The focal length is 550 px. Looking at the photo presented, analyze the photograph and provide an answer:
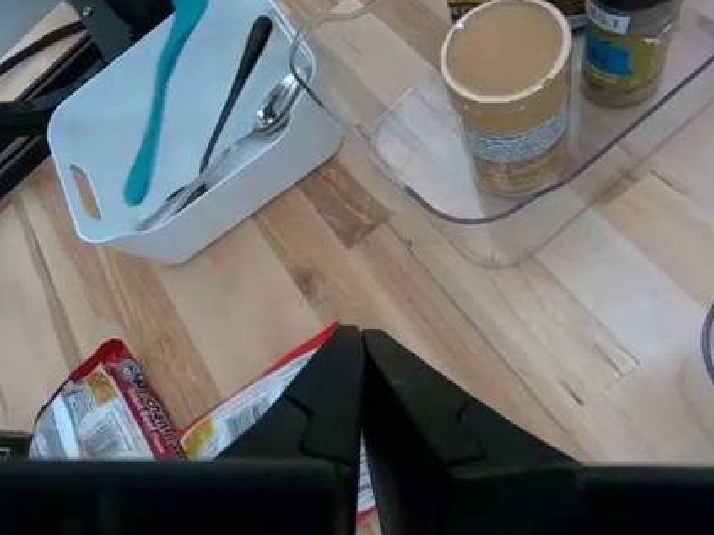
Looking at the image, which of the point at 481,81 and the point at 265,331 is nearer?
the point at 481,81

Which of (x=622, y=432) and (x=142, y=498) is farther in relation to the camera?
(x=622, y=432)

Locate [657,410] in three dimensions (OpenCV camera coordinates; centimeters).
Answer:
(15.6, 7.5, 29.9)

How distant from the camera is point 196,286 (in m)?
0.410

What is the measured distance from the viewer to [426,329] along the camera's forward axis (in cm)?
34.7

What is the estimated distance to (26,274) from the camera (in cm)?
46.9

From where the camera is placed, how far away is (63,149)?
394 mm

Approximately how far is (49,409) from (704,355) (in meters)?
0.406

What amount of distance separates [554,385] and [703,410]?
0.070 metres

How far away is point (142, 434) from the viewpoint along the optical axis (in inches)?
13.86

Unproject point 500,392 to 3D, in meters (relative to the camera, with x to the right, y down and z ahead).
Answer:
(0.082, 0.072, 0.324)

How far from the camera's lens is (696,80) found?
1.125 ft

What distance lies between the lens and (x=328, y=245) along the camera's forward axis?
386mm

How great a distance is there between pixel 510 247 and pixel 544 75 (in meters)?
0.120

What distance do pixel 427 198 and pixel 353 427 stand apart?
0.318m

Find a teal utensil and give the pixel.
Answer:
[159,76]

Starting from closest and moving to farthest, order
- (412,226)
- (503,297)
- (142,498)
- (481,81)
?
(142,498), (481,81), (503,297), (412,226)

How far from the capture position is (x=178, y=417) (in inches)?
15.01

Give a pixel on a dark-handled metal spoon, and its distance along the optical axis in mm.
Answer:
[255, 41], 414 mm
